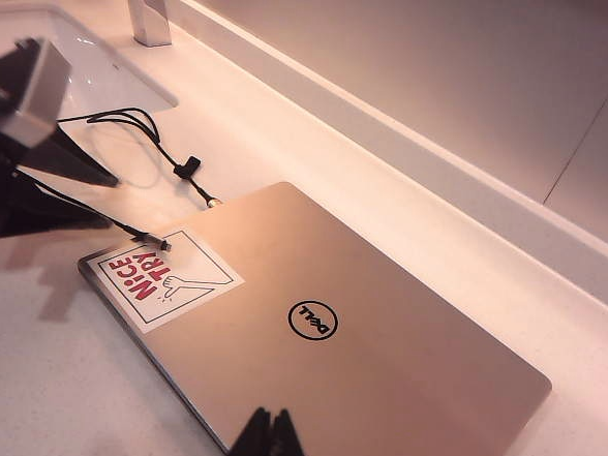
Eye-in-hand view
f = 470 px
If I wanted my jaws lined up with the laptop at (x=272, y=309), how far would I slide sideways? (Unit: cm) I'd say 3.3 centimetres to the left.
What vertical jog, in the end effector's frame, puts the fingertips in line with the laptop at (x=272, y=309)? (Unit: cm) Move 15.9 centimetres down.
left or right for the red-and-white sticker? Pretty sure it's left.
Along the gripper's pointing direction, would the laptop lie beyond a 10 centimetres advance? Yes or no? Yes
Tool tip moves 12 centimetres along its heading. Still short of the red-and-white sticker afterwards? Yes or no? Yes
